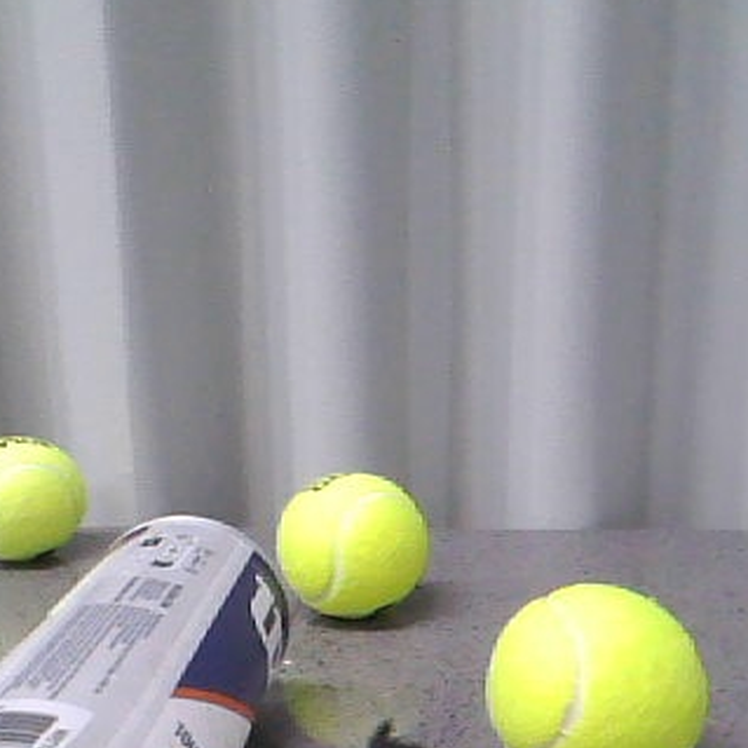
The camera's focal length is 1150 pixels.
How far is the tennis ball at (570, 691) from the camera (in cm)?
34.0
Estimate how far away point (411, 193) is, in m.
0.640
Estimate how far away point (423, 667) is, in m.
0.466
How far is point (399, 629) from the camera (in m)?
0.507
